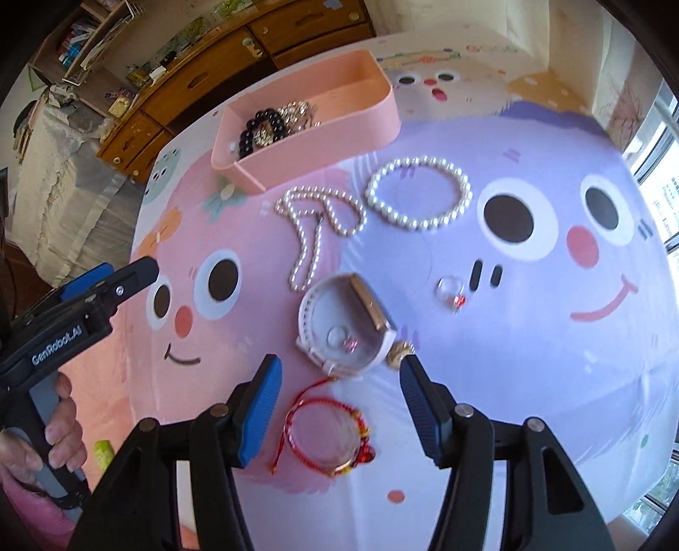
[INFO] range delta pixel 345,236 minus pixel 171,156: -0.153 m
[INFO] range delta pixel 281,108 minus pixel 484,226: 0.092 m
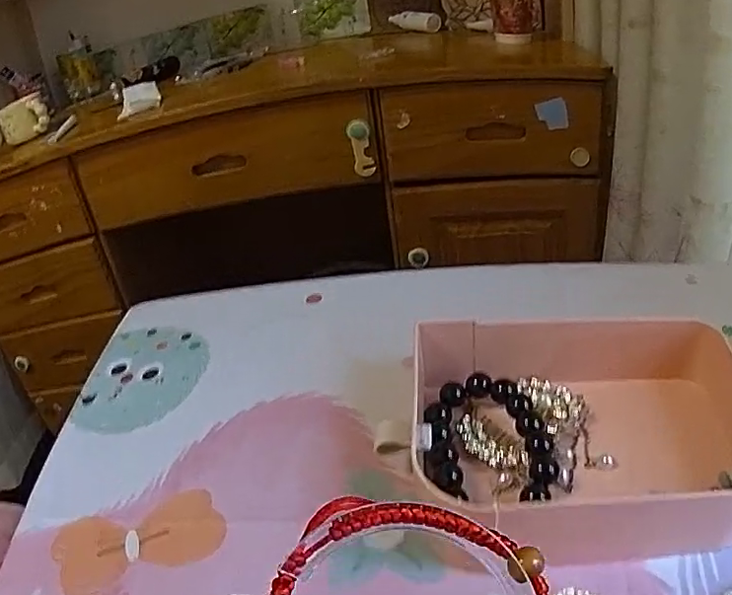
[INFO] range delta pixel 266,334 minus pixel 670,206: -0.260 m
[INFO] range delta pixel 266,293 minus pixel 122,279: -0.554 m
